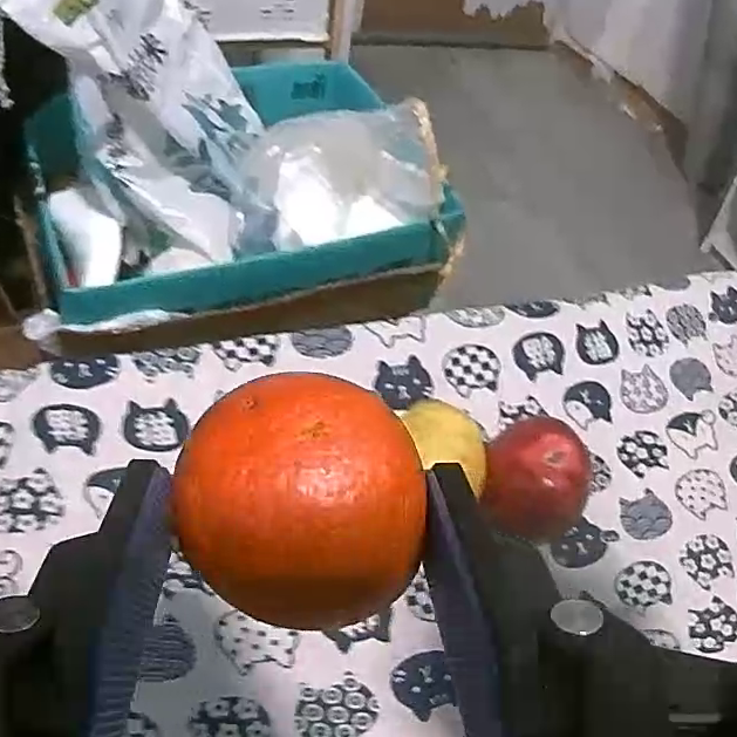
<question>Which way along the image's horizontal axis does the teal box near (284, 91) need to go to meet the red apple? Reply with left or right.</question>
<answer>right</answer>
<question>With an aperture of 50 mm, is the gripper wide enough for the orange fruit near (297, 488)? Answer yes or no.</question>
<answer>yes</answer>
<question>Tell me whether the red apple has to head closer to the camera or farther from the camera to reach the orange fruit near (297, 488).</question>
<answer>closer</answer>
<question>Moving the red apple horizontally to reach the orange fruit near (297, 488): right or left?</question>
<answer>left</answer>
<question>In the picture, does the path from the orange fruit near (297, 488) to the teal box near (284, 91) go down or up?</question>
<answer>up</answer>
